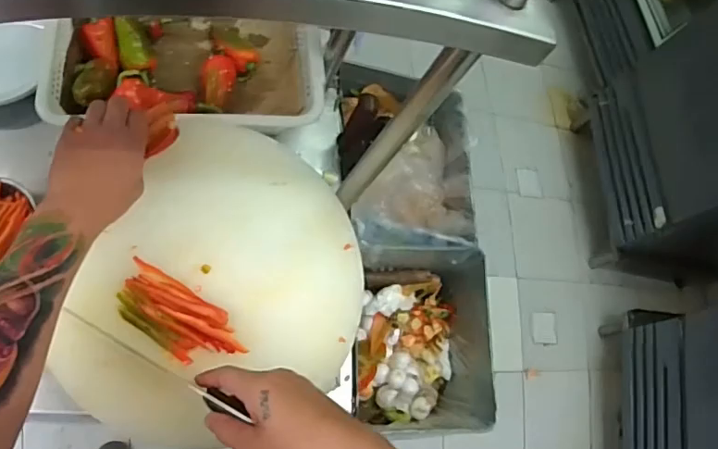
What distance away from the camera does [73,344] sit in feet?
4.164

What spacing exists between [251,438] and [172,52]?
0.563 meters

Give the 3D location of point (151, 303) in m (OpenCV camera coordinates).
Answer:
(-0.210, 0.079, 0.551)

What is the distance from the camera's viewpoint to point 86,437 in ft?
4.185

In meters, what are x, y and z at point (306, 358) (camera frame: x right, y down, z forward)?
(-0.054, 0.141, 0.592)

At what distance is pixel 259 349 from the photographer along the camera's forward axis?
57.8 cm

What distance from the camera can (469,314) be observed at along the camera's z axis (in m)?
1.097

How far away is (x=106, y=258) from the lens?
1.850 ft

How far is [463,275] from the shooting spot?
3.646 feet

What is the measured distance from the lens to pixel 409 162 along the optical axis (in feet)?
3.726

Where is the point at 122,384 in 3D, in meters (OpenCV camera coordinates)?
(-0.603, 0.406, 1.336)

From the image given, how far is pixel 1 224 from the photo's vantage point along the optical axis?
570 mm

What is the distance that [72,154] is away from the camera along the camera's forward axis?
478 mm

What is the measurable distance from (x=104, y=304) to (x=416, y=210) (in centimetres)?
63.7
